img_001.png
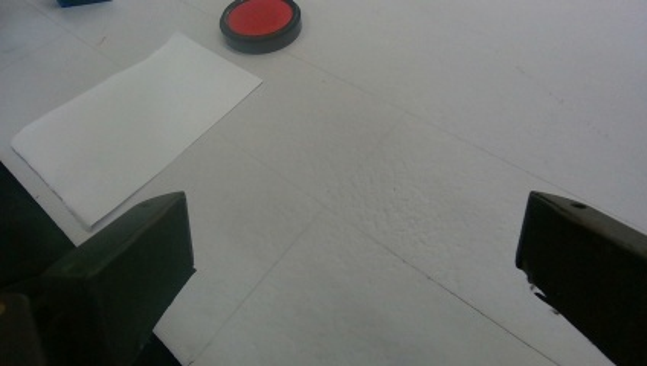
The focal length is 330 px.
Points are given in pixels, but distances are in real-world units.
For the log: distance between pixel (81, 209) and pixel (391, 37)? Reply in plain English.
The distance from pixel (81, 209) to pixel (391, 37) is 258 millimeters.
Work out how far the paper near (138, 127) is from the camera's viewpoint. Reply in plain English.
Looking through the camera, the paper near (138, 127) is about 238 millimeters away.
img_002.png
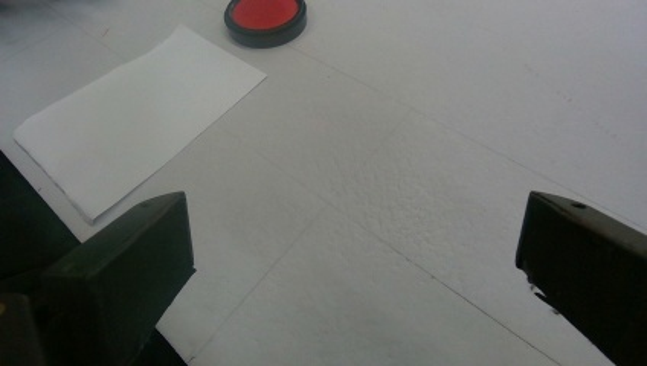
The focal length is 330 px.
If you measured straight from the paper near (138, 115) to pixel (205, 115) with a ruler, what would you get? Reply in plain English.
As the crow flies, the paper near (138, 115) to pixel (205, 115) is 50 millimeters.
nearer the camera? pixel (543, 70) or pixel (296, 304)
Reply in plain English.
When pixel (543, 70) and pixel (296, 304) are compared by distance to the camera, the closer is pixel (296, 304).
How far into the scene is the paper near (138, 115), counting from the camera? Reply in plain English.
The paper near (138, 115) is at a depth of 239 millimeters.
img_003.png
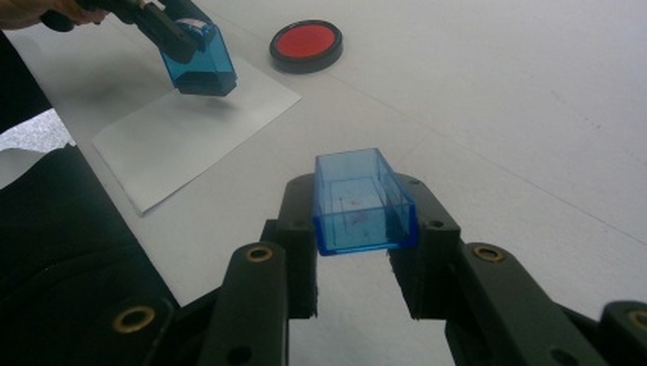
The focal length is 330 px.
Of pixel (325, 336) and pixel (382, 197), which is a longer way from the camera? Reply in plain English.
When pixel (325, 336) and pixel (382, 197) are compared by camera distance, the farther is pixel (325, 336).
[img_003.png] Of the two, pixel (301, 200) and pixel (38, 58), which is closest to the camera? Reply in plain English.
Of pixel (301, 200) and pixel (38, 58), the shallower in depth is pixel (301, 200).
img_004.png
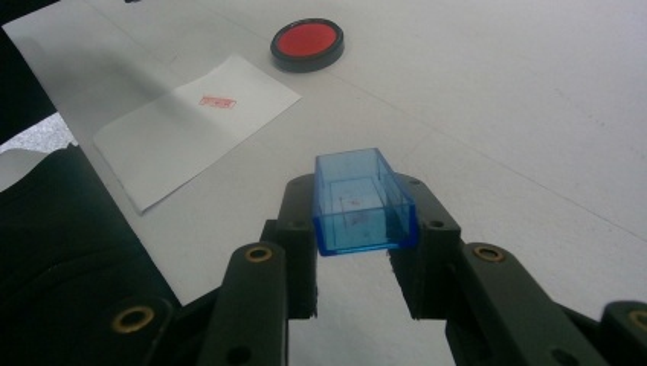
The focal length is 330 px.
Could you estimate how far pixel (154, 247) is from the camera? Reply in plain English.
Measured from the camera, pixel (154, 247) is 215 millimeters away.
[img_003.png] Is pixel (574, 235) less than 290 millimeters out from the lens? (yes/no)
Yes.
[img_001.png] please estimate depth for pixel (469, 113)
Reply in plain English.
The camera is separated from pixel (469, 113) by 228 millimeters.
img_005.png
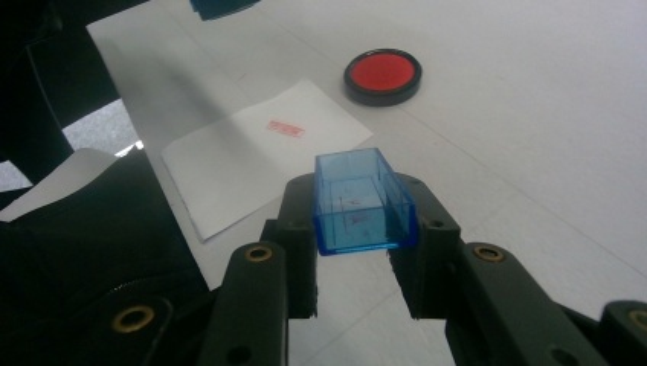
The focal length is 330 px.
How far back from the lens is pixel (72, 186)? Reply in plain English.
The camera is separated from pixel (72, 186) by 312 millimeters.
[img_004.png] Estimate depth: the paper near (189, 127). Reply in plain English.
The estimated depth of the paper near (189, 127) from the camera is 278 millimeters.
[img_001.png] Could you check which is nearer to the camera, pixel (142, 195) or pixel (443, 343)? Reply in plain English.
Comparing pixel (142, 195) and pixel (443, 343), the smaller distance from the camera belongs to pixel (443, 343).
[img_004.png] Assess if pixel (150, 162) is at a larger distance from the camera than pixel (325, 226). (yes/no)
Yes.
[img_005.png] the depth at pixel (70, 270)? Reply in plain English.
Pixel (70, 270) lies at roughly 221 millimeters from the camera.
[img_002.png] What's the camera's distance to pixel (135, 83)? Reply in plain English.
The range from the camera to pixel (135, 83) is 256 millimeters.
